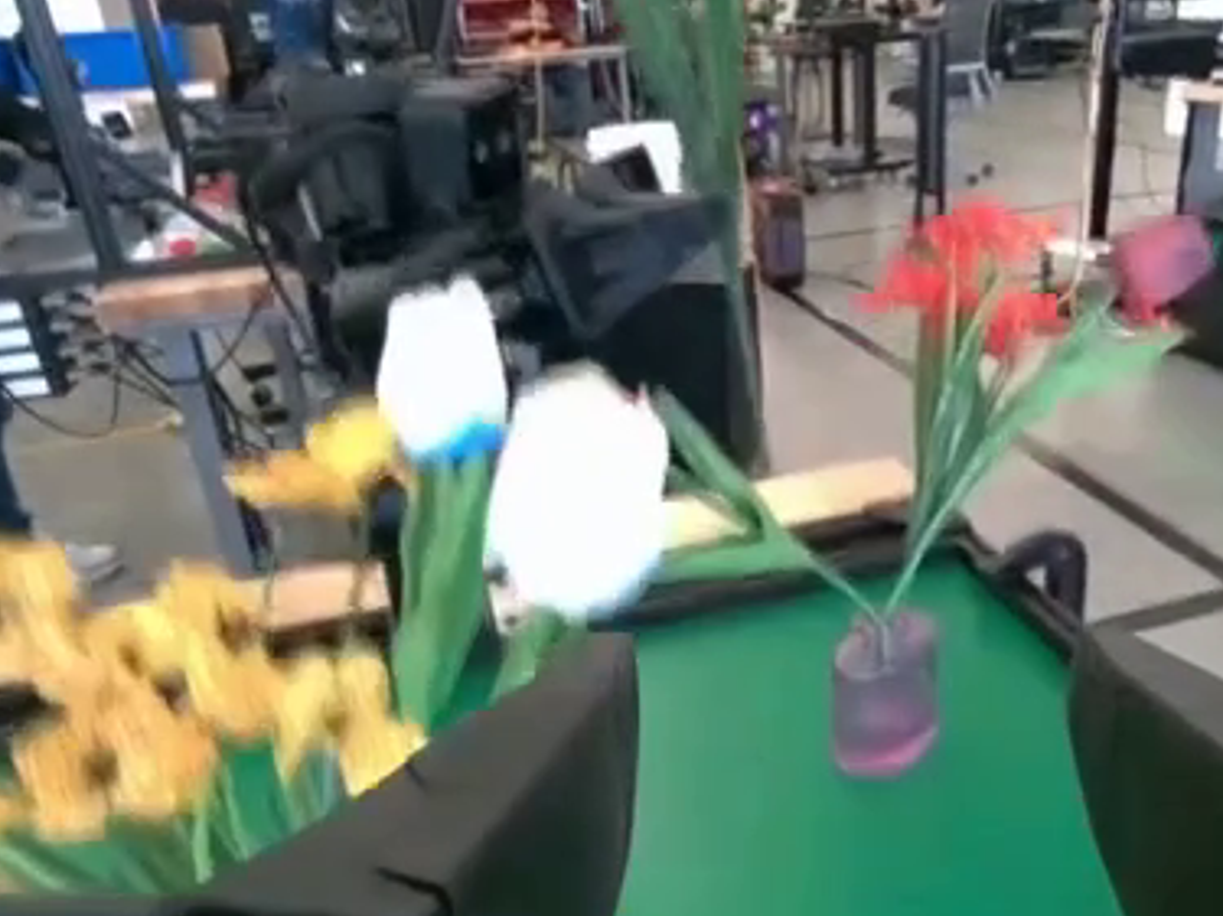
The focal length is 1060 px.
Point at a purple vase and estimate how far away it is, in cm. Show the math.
Position in the image: (885, 666)
Opposite edges: (833, 694), (934, 694)
Size in pixels = 934 - 833 = 101 px
True size ~ 5.4 cm
Distance from the camera = focal length * true size / size in pixels = 1060 * 5.4 / 101 = 56.7 cm
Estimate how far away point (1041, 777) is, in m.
0.559
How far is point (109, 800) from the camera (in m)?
0.225
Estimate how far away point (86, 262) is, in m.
1.825
